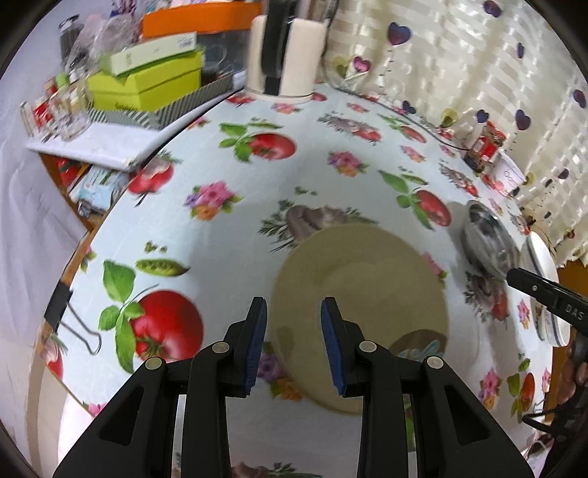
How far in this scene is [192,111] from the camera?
326 millimetres

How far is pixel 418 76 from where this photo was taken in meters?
0.371

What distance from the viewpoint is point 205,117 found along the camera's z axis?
30.5 cm

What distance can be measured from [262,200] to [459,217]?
29.7 centimetres

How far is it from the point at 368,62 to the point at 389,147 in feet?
1.039

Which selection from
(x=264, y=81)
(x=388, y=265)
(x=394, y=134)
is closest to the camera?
(x=388, y=265)

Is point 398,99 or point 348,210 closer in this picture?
point 348,210

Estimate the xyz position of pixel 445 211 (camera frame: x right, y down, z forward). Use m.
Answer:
(0.228, -0.052, 0.279)

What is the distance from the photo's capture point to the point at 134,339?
0.459ft

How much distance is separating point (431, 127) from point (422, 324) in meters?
0.585

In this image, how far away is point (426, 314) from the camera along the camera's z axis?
0.519 feet

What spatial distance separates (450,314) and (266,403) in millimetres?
202

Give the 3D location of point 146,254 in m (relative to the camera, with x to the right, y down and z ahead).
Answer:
(-0.136, 0.007, 0.179)

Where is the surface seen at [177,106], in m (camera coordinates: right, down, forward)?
(-0.189, -0.231, 0.284)

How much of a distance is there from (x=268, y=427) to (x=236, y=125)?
36.8cm

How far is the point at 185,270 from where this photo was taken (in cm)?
17.9

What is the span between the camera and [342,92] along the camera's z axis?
0.474 meters

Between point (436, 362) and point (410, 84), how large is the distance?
620 millimetres

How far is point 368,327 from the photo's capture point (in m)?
0.159

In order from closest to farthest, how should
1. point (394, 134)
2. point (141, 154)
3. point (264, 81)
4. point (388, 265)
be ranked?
1. point (388, 265)
2. point (141, 154)
3. point (264, 81)
4. point (394, 134)

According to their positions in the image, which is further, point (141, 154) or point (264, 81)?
point (264, 81)

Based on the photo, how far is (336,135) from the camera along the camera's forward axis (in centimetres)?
32.5

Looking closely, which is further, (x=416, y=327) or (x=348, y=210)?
(x=348, y=210)
